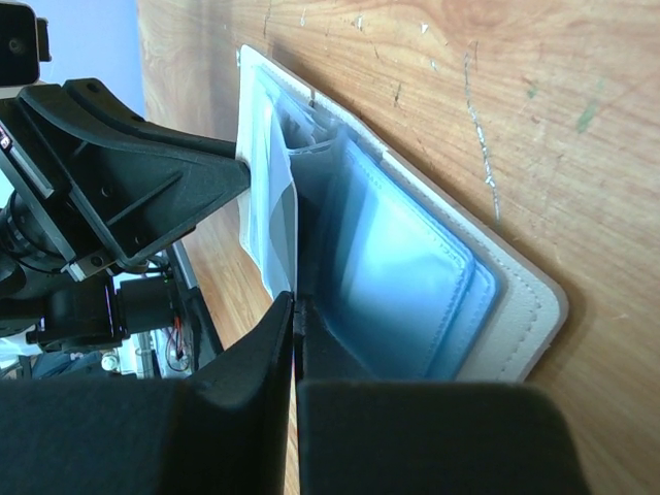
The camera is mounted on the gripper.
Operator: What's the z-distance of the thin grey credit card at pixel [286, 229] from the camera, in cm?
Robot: Close to 15.4cm.
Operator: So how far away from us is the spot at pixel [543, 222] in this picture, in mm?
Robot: About 81mm from the camera.
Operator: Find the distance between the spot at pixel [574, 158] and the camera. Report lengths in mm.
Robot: About 75mm.
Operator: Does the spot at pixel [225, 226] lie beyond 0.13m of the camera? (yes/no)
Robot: Yes.
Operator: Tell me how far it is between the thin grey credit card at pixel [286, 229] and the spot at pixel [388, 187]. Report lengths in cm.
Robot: It's about 4.9cm.
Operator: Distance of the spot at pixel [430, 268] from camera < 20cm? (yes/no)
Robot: Yes.
